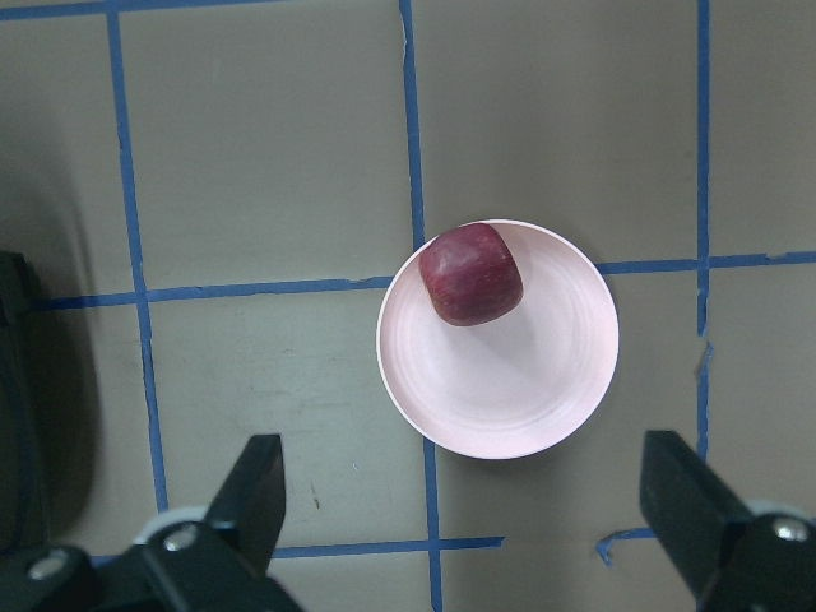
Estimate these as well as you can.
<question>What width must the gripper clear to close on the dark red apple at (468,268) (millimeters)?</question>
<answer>65 millimeters</answer>
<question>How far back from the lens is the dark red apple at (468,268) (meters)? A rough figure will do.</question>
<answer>0.43 meters</answer>
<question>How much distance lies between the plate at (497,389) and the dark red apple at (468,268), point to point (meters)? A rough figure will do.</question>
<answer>0.14 meters</answer>
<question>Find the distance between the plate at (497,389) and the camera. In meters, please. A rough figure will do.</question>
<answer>0.51 meters</answer>
